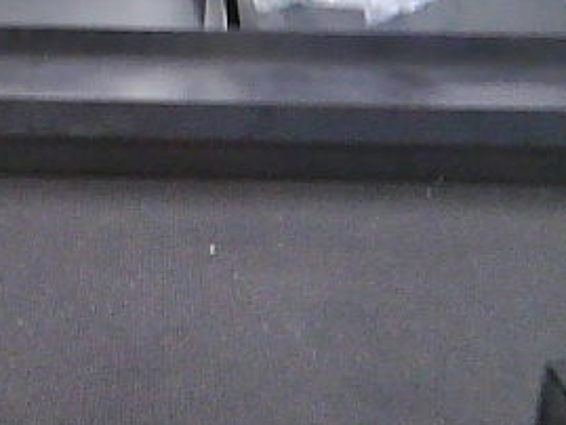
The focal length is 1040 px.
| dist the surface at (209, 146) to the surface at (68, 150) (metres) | 0.124 |
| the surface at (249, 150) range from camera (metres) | 0.907 |
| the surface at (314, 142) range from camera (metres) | 0.903 |
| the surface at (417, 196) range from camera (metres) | 0.913 |
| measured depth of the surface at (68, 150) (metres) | 0.896 |
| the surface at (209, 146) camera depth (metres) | 0.902 |
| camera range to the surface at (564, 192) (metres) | 0.933 |
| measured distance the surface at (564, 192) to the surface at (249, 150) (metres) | 0.274 |
